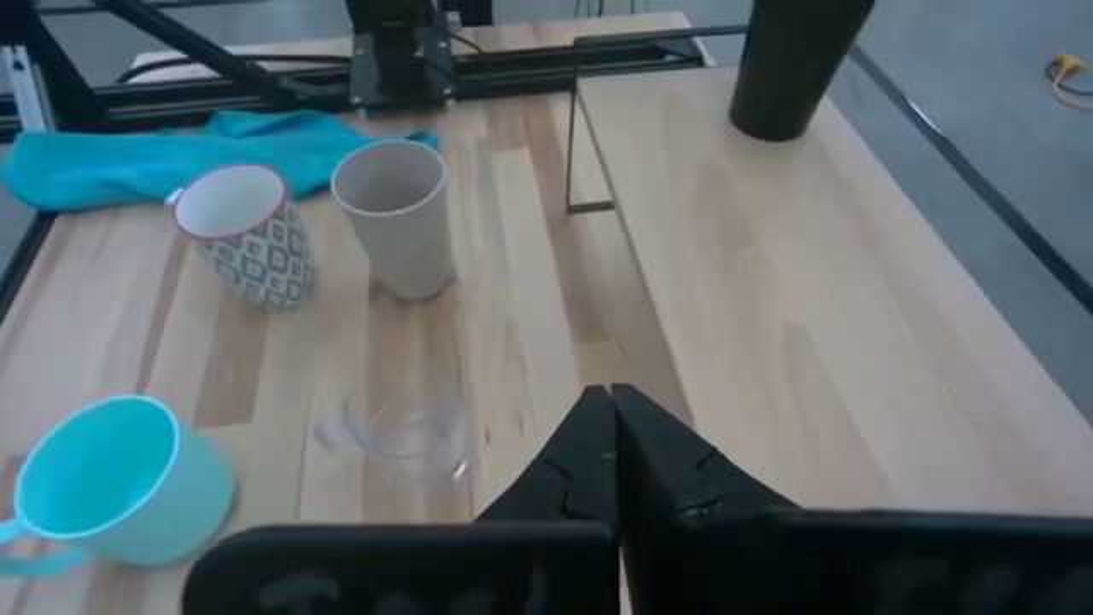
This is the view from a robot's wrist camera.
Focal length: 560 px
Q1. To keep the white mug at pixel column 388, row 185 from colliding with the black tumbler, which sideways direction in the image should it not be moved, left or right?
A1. right

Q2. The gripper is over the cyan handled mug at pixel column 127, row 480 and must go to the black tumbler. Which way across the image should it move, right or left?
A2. right

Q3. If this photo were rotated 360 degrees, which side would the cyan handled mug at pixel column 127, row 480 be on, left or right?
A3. left

